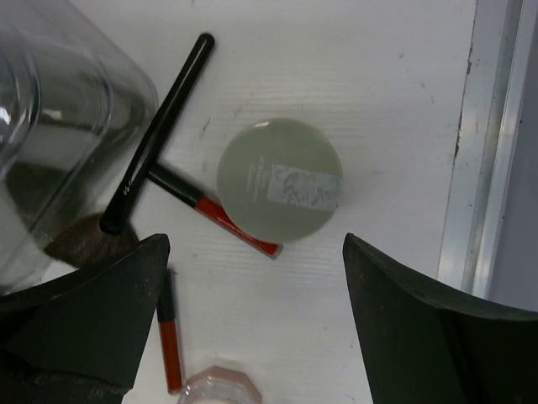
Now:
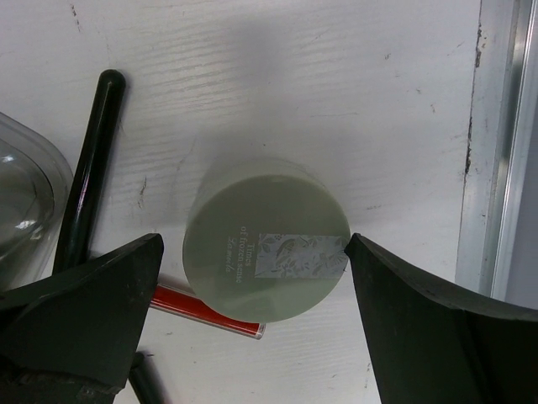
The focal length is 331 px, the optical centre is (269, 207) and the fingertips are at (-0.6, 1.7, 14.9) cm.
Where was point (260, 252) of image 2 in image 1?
[272, 179]
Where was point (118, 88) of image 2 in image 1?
[208, 48]
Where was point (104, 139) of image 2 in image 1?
[188, 83]
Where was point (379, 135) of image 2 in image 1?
[389, 114]
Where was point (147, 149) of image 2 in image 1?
[217, 96]
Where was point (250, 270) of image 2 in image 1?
[263, 193]
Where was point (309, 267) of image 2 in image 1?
[309, 198]
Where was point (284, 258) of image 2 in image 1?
[290, 187]
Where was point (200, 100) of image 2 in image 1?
[262, 66]
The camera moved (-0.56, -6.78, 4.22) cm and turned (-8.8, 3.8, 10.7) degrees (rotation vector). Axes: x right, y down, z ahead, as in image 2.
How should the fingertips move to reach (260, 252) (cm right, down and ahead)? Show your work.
Match in image 1: (272, 179)
Lens distortion: small
With the camera's turn undone = (272, 179) rotated by (8.8, -3.8, -10.7) degrees = (240, 129)
Parallax in y = 129 - 252 = -123 px
Pixels from centre = 129 - 207 = -78 px
Depth = (focal length · move down - pixels from centre · move ahead) / parallax = (331 · (-6.78) - (-78) · 4.22) / (-123) = (-2244.18 - (-329.16)) / (-123) = -1915.02 / (-123) = 15.6 cm
Right of the camera = (x - centre x) · depth / focal length = (260 - 269) · 15.6 / 331 = -0.4 cm
Down from the camera = (y - centre y) · depth / focal length = (252 - 207) · 15.6 / 331 = 2.1 cm
From the fingertips = (right, down, depth) - fingertips = (-0.4, 2.1, 15.6) - (-0.6, 1.7, 14.9) = (0.2, 0.4, 0.7) cm
If I closed now, would that point be between the fingertips? yes
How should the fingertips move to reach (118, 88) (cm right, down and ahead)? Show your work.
Match in image 1: (208, 48)
Lens distortion: small
With the camera's turn undone = (208, 48) rotated by (8.8, -3.8, -10.7) degrees = (142, -5)
Parallax in y = -5 - 88 = -93 px
Pixels from centre = -5 - 207 = -212 px
Depth = (focal length · move down - pixels from centre · move ahead) / parallax = (331 · (-6.78) - (-212) · 4.22) / (-93) = (-2244.18 - (-894.64)) / (-93) = -1349.54 / (-93) = 14.5 cm
Right of the camera = (x - centre x) · depth / focal length = (118 - 269) · 14.5 / 331 = -6.6 cm
Down from the camera = (y - centre y) · depth / focal length = (88 - 207) · 14.5 / 331 = -5.2 cm
From the fingertips = (right, down, depth) - fingertips = (-6.6, -5.2, 14.5) - (-0.6, 1.7, 14.9) = (-6.0, -6.9, -0.4) cm
If I closed now, would that point be between the fingertips? no
